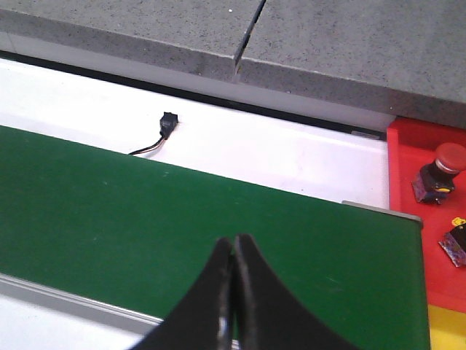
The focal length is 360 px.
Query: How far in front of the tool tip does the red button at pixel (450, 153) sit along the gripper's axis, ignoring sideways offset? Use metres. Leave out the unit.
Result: 0.276
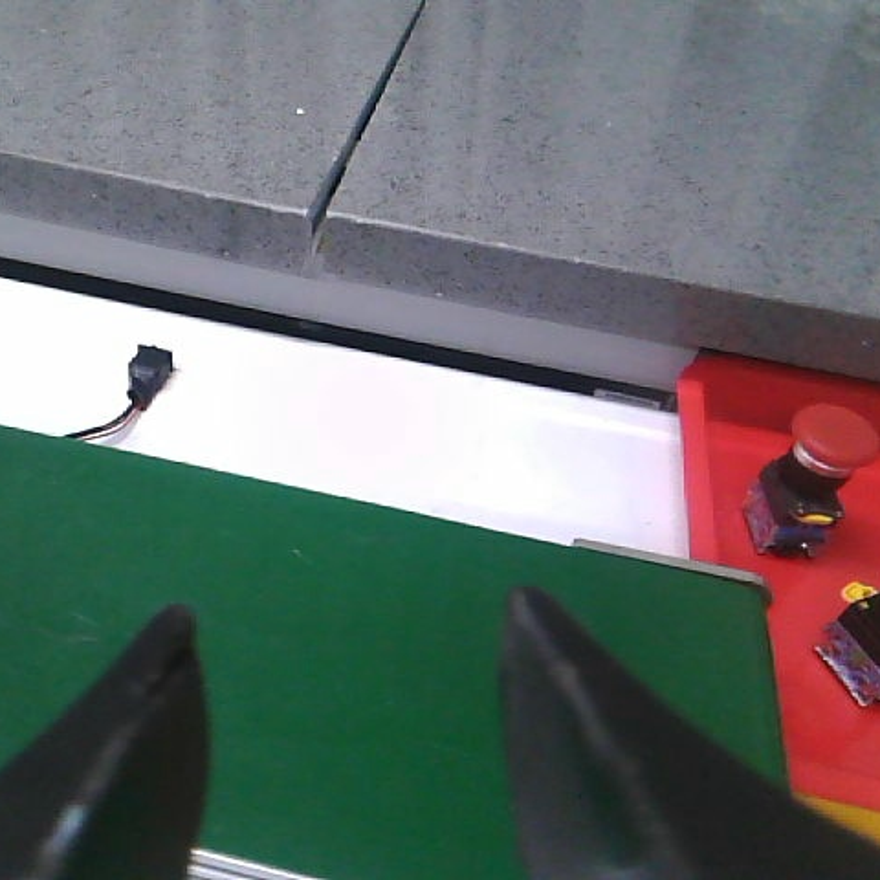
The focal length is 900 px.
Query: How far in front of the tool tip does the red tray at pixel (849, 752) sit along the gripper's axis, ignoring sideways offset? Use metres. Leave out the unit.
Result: 0.216
